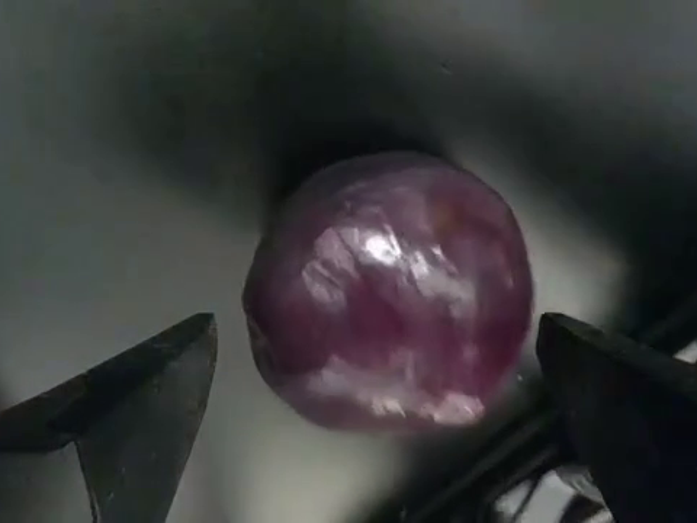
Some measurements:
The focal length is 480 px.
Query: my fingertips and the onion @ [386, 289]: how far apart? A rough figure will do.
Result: around 1 in
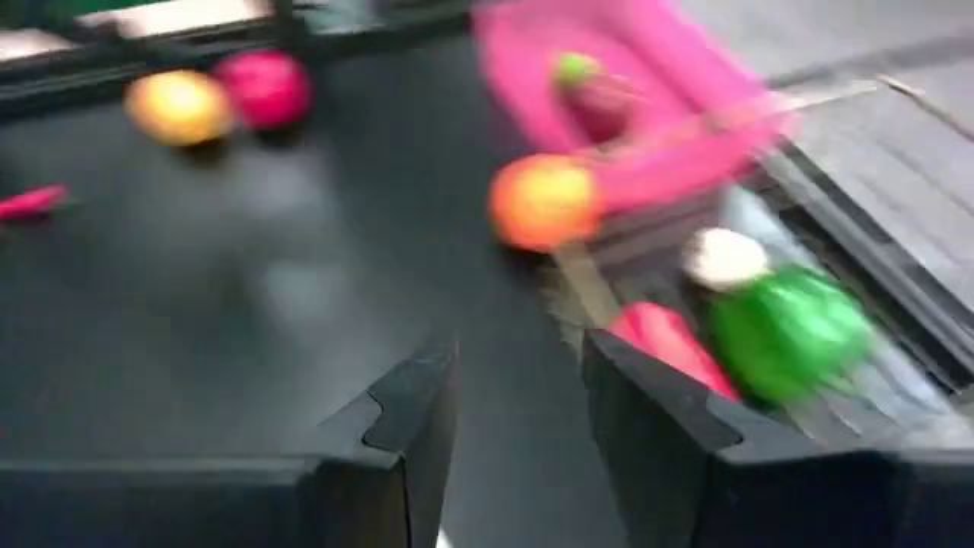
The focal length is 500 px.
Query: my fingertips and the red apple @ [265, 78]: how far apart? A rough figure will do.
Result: around 17 in
